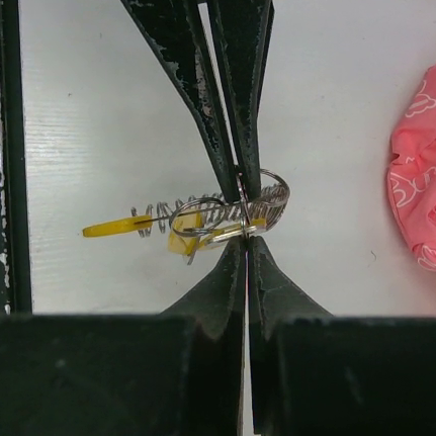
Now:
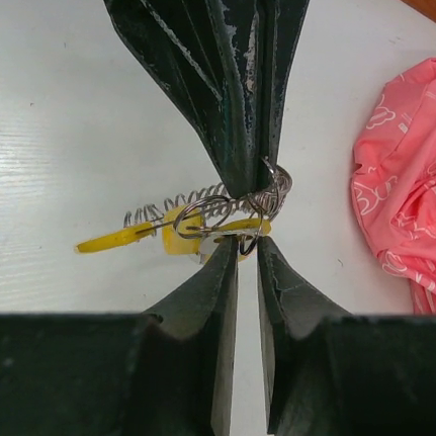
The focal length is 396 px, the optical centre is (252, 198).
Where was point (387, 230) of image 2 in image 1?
[424, 223]
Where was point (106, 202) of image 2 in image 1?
[140, 191]
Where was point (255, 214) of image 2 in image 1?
moved
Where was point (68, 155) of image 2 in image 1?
[104, 144]
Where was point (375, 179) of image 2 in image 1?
[413, 170]
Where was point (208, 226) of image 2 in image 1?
moved
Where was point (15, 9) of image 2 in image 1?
[54, 0]
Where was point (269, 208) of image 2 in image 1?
moved
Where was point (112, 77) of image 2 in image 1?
[147, 66]
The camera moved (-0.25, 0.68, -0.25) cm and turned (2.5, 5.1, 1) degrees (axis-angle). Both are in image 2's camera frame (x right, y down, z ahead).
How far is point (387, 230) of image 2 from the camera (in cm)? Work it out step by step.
Same point in image 1: (424, 223)
Lens distortion: small
Without the rotation = (424, 223) rotated by (-2.5, -5.1, -1) degrees = (385, 237)
Shift in y = 237 − 230 = 7 px, too small to triangulate
Estimated depth ≈ 37.6 cm
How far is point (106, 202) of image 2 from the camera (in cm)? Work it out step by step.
Same point in image 1: (140, 191)
Lens distortion: small
Without the rotation = (140, 191) rotated by (-2.5, -5.1, -1) degrees = (101, 211)
Shift in y = 211 − 202 = 9 px, too small to triangulate
Estimated depth ≈ 31.5 cm
